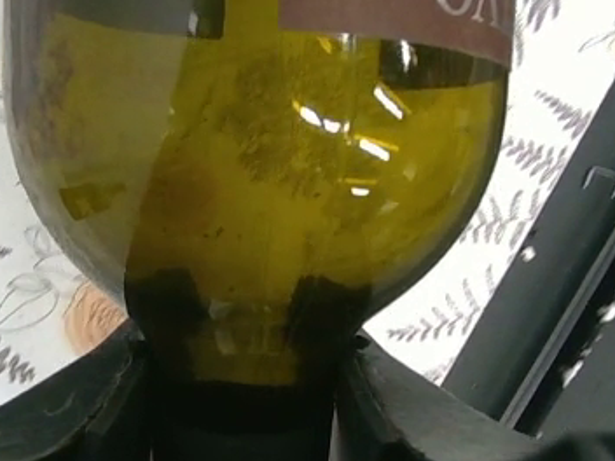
Input: From the camera's viewpoint, is pixel (528, 2) closer in than pixel (303, 309)? Write 1 for yes and 0 for no.
Output: 0
Input: please estimate depth for pixel (194, 81)
A rough figure will do.
Output: 8 centimeters.
Input: How far from the camera would you say pixel (179, 397) is? A rough figure will do.
Output: 10 centimeters.
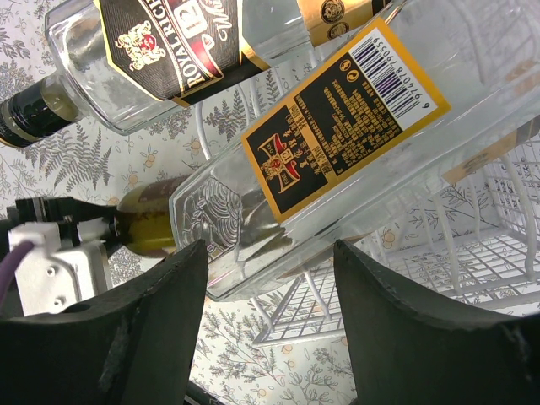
Input: From the camera's viewpoint, is pixel (72, 22) closer in than pixel (12, 108)? Write 1 for yes and 0 for no.
Output: 1
Input: please estimate depth for pixel (105, 380)
A rough figure will do.
Output: 6 centimeters.
Input: How far from the camera would you say pixel (240, 100) is? A rough figure will do.
Output: 35 centimeters.
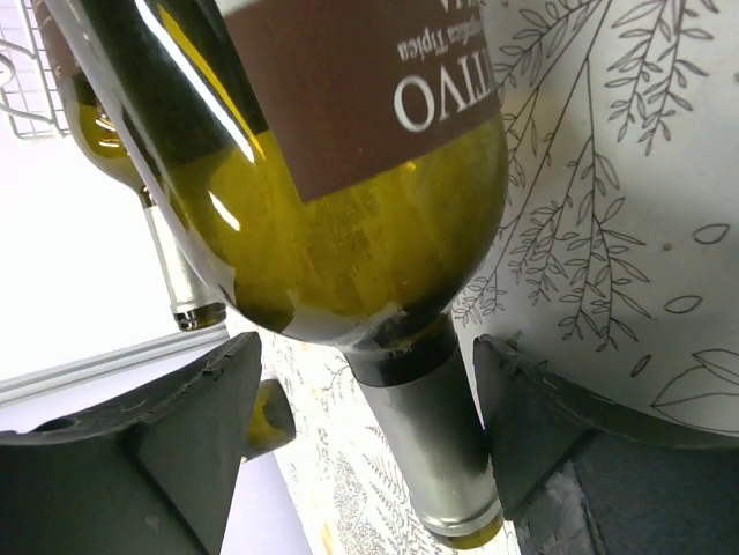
Input: From the camera's viewpoint, is pixel (435, 313) closer in than pixel (476, 357)? Write 1 for yes and 0 for no.
Output: 1
Input: please estimate depth for pixel (385, 237)
A rough figure will do.
Output: 8 centimeters.
Input: How far from the camera would you say pixel (434, 228) is? A rough figure will do.
Output: 8 centimeters.
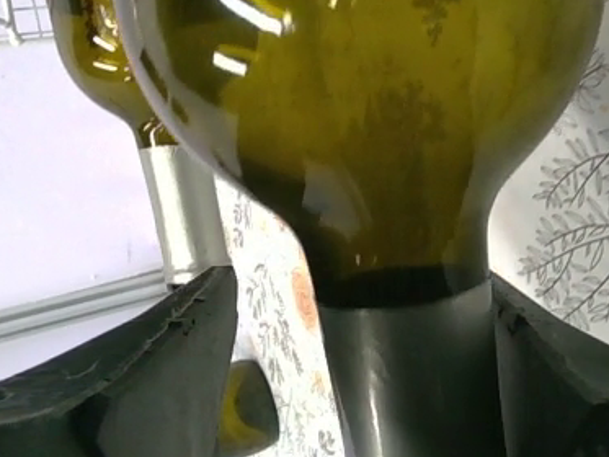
Input: From the camera's viewpoint, is pixel (598, 62) closer in than pixel (493, 297)? Write 1 for yes and 0 for no.
Output: 0
Input: please estimate depth for pixel (278, 438)
A rough figure will do.
Output: 52 centimeters.
Input: How far from the camera would you say pixel (475, 22) is? A rough figure will do.
Output: 8 centimeters.
